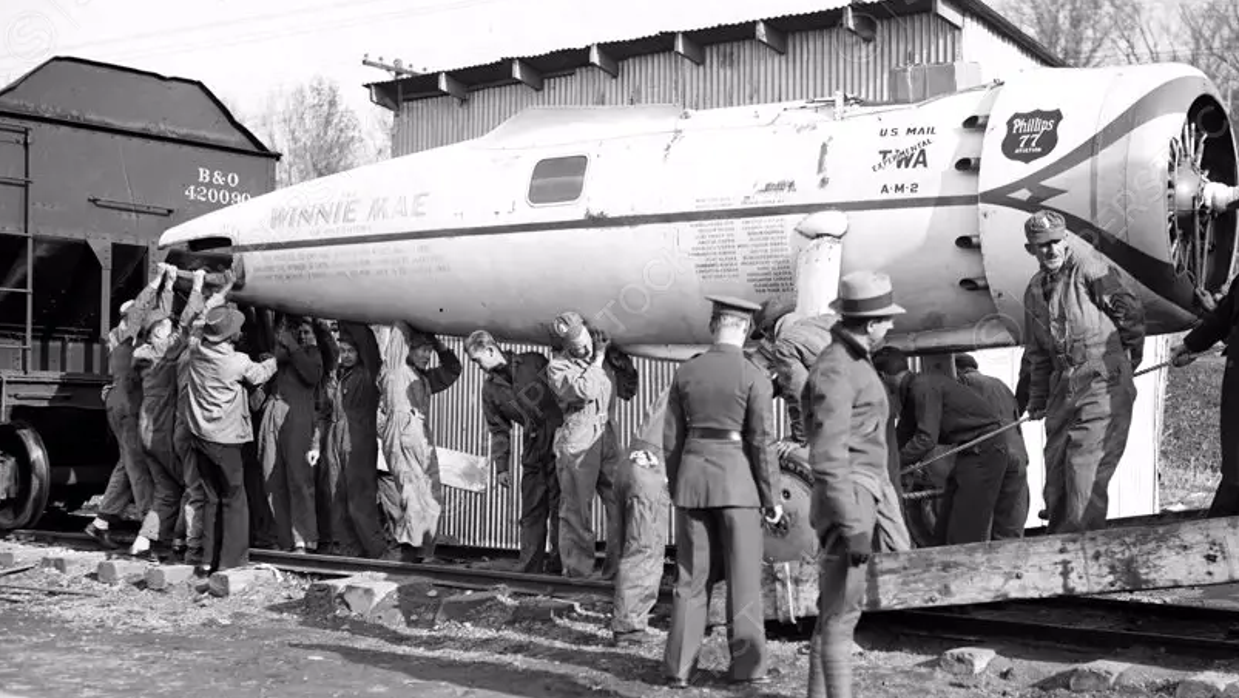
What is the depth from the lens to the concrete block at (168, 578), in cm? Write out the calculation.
Edges: (143, 578), (193, 578)
Real size across the line of sight ≈ 37.7 cm
Size in pixels = 193 - 143 = 50 px
Focal length ≈ 1430 px
Distance = focal length × real size / size in pixels = 1430 × 37.7 / 50 = 1078.2 cm
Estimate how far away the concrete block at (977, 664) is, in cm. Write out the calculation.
Edges: (939, 660), (1007, 665)
Real size across the line of sight ≈ 35.8 cm
Size in pixels = √((1007 - 939)² + (665 - 660)²) = 68 px
Distance = focal length × real size / size in pixels = 1430 × 35.8 / 68 = 752.9 cm
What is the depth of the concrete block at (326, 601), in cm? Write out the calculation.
Edges: (302, 604), (350, 605)
Real size across the line of sight ≈ 33.4 cm
Size in pixels = √((350 - 302)² + (605 - 604)²) = 48 px
Distance = focal length × real size / size in pixels = 1430 × 33.4 / 48 = 995.0 cm
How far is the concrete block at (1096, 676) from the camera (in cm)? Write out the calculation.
Edges: (1072, 672), (1129, 667)
Real size across the line of sight ≈ 28.0 cm
Size in pixels = √((1129 - 1072)² + (672 - 667)²) = 57 px
Distance = focal length × real size / size in pixels = 1430 × 28.0 / 57 = 702.5 cm
